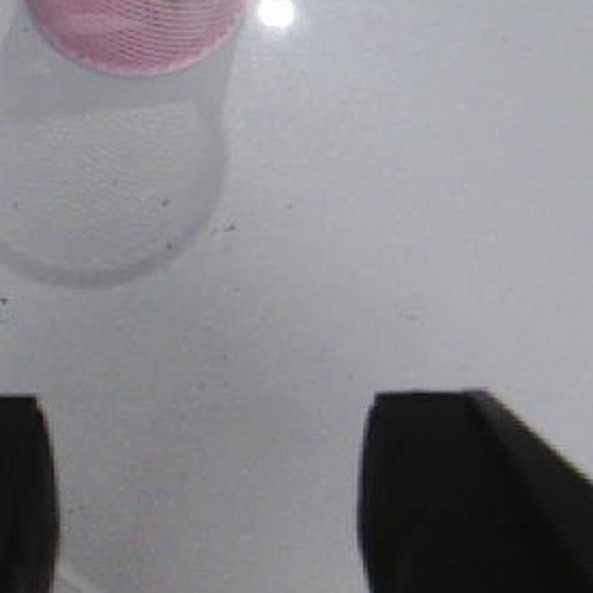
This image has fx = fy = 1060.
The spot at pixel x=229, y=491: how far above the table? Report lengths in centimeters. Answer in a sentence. It's 0.0cm up.
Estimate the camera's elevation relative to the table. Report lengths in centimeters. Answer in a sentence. It's 32.5cm up.
